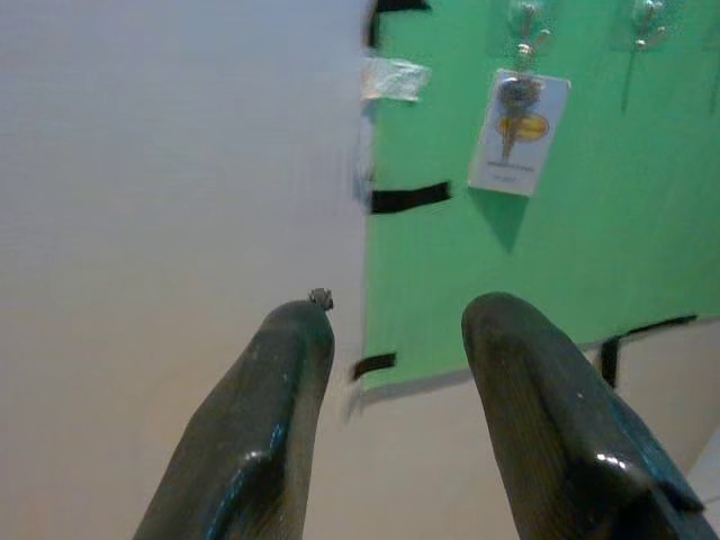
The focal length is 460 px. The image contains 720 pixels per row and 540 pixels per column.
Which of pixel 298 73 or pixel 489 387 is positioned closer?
pixel 489 387

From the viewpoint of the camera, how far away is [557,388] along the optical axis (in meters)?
0.064

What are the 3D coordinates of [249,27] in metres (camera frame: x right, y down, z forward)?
(-0.056, -0.120, 0.221)

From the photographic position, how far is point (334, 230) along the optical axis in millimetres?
292

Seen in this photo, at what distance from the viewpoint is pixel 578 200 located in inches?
13.33

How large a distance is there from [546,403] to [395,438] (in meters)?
0.380

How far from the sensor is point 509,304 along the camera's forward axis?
0.087m

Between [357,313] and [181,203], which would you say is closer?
[181,203]

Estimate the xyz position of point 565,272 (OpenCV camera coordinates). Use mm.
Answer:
(166, 0, 376)

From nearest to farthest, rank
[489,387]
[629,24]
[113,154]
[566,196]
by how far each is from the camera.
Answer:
[489,387]
[113,154]
[629,24]
[566,196]

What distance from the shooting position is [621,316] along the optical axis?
43.8cm

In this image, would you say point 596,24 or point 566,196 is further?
point 566,196

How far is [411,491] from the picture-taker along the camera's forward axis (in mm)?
473

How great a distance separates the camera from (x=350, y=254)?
30.5cm

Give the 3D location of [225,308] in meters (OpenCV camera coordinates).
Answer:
(-0.090, 0.024, 0.296)

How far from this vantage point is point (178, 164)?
0.243m

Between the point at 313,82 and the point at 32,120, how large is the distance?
136 mm

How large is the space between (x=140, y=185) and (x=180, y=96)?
5.2 cm

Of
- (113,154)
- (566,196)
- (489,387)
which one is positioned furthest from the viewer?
(566,196)

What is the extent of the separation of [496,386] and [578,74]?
0.275 meters

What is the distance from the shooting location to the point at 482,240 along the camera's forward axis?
330 millimetres

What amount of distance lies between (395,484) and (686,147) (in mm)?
393

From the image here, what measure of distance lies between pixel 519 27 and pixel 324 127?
0.412 ft
